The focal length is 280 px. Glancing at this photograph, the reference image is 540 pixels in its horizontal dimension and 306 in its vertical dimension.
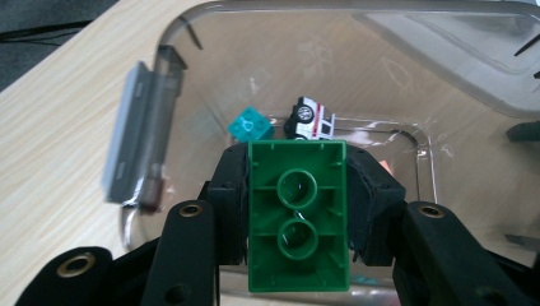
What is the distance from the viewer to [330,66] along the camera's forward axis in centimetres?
30.0

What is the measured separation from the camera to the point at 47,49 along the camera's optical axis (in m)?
1.13

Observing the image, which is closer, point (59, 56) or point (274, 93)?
point (274, 93)

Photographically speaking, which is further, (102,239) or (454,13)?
(454,13)

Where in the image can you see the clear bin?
(446, 58)

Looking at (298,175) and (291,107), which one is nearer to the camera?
(298,175)

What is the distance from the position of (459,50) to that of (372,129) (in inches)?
5.12

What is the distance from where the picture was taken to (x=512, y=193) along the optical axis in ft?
0.82

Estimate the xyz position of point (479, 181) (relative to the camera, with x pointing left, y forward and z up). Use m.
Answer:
(-0.195, 0.254, -0.026)

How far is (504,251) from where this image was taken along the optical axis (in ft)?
0.77

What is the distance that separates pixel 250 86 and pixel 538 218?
0.965ft

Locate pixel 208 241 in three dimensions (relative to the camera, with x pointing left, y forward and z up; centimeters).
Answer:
(1.3, 6.0, -1.9)

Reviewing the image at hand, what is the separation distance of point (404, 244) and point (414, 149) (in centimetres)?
22.2

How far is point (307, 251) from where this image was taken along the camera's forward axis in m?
0.09

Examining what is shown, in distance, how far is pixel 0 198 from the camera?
0.924 feet

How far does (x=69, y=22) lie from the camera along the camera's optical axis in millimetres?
1169

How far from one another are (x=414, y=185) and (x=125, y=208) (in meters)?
0.24

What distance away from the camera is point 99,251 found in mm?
60
